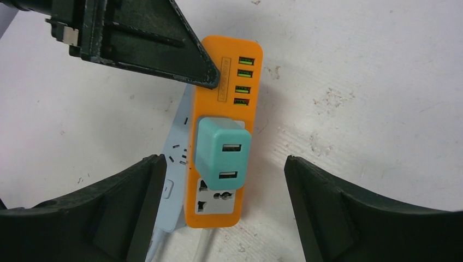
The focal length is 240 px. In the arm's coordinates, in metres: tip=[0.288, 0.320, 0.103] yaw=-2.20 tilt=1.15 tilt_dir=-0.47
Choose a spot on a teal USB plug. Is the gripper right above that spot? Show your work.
Teal USB plug: pixel (220, 156)
Where the gripper would land: (224, 159)
Error right in the picture ~ 0.000 m
Error up in the picture ~ 0.001 m
Picture right, in the arm's axes = (cos(yaw), sin(yaw)) = (cos(-2.20), sin(-2.20)) = (-0.589, -0.808)
Picture up, in the arm's axes = (-sin(yaw), cos(yaw)) = (0.808, -0.589)
Move = error right * picture right + error up * picture up = 0.000 * (-0.589, -0.808) + 0.001 * (0.808, -0.589) = (0.001, -0.001) m
Goal = tip + move = (0.288, 0.320) + (0.001, -0.001) = (0.289, 0.319) m
Length of the move = sqrt(0.001**2 + (-0.001)**2) = 0.001 m
Lined up (within 0.02 m)? 0.001 < 0.02, so yes
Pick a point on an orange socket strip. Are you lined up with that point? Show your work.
Orange socket strip: pixel (229, 102)
Where the gripper would land: (224, 159)
Error right in the picture ~ -0.005 m (as if seen from straight overhead; perspective puts the point's pixel right of the landing spot)
Error up in the picture ~ 0.047 m
Picture right, in the arm's axes = (cos(yaw), sin(yaw)) = (cos(-2.20), sin(-2.20)) = (-0.589, -0.808)
Picture up, in the arm's axes = (-sin(yaw), cos(yaw)) = (0.808, -0.589)
Move = error right * picture right + error up * picture up = -0.005 * (-0.589, -0.808) + 0.047 * (0.808, -0.589) = (0.041, -0.024) m
Goal = tip + move = (0.288, 0.320) + (0.041, -0.024) = (0.329, 0.296) m
Length of the move = sqrt(0.041**2 + (-0.024)**2) = 0.048 m
Lined up (within 0.02 m)? 0.048 >= 0.02, so no
